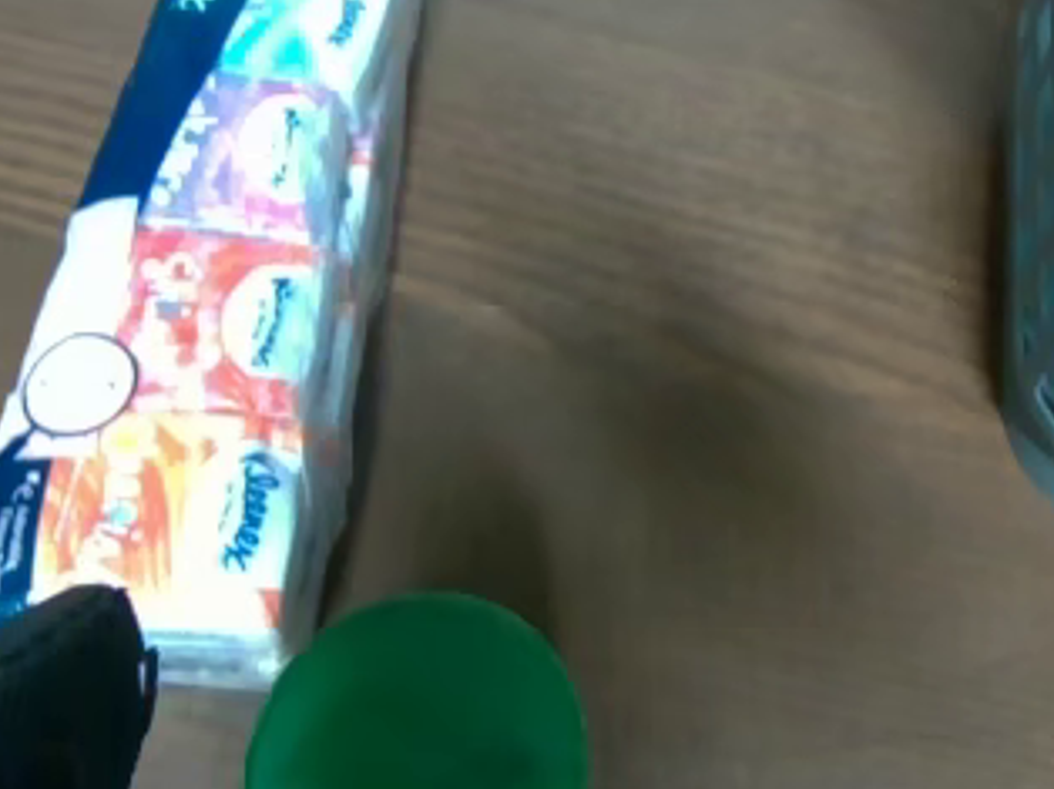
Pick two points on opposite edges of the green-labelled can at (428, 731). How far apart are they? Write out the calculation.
Actual span ≈ 6.2 cm
Endpoints: (256, 731), (582, 731)
Span in the image = 582 - 256 = 326 px
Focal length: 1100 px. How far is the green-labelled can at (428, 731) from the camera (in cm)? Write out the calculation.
Distance = focal length * actual span / span in the image = 1100 * 6.2 / 326 = 20.9 cm
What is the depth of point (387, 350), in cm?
34.6
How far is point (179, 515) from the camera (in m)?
0.254
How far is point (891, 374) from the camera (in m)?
0.370
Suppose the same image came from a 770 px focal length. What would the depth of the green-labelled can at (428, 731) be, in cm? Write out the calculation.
Distance = focal length * actual span / span in the image = 770 * 6.2 / 326 = 14.6 cm
